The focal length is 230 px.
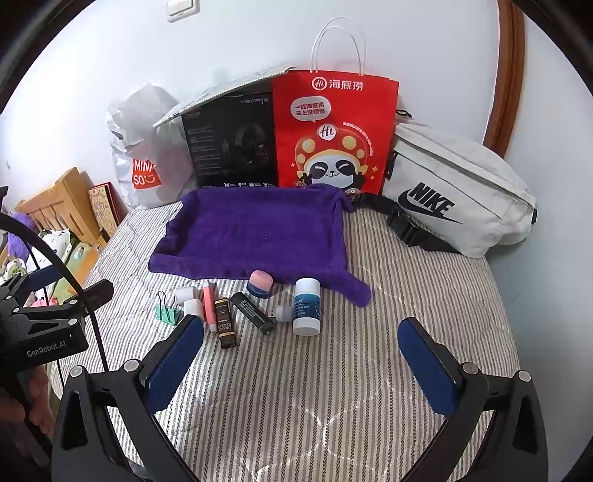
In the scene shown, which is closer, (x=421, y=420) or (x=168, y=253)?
(x=421, y=420)

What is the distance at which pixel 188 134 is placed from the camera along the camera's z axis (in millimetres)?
414

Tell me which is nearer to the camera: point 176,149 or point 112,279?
point 112,279

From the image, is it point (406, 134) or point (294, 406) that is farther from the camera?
point (406, 134)

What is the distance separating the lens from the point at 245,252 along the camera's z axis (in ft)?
1.29

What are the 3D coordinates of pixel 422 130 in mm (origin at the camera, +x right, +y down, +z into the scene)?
(230, -230, 342)

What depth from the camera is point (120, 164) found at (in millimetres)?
400

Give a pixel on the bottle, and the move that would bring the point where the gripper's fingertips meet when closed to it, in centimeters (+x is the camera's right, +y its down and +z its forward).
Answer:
[307, 305], offset (0.7, 3.4, 16.2)

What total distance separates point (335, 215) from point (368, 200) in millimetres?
102

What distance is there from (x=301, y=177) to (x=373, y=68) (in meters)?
0.30

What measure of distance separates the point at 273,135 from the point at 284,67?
15.1 cm

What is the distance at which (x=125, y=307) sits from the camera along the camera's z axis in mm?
316

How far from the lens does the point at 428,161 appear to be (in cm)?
35.6

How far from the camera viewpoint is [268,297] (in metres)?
0.34

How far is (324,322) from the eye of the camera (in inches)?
12.17

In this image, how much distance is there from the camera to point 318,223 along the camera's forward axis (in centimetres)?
43.7

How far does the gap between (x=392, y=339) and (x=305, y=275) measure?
157 millimetres

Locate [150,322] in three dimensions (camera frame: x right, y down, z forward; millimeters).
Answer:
(-248, 116, 303)
